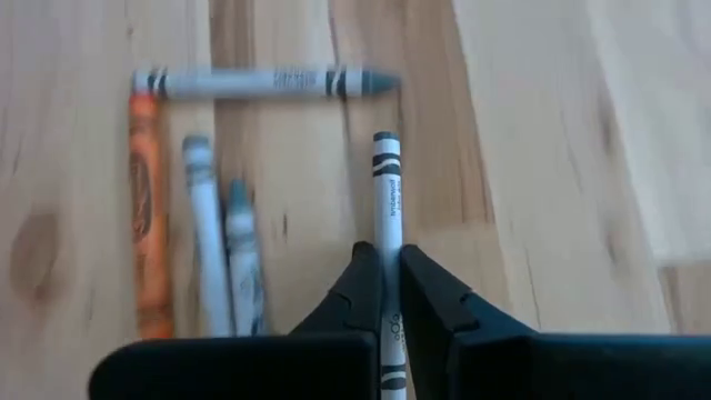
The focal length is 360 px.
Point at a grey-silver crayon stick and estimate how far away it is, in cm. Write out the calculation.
Position in the image: (339, 81)
Opposite edges: (133, 84), (399, 81)
Size in pixels = √((399 - 133)² + (84 - 81)²) = 266 px
Real size ≈ 8.7 cm
Distance from the camera = focal length · real size / size in pixels = 360 · 8.7 / 266 = 11.8 cm
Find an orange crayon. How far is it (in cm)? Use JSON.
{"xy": [149, 221], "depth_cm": 11.1}
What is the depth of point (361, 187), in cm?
11.4
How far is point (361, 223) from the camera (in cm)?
11.2
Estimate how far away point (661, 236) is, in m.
0.106
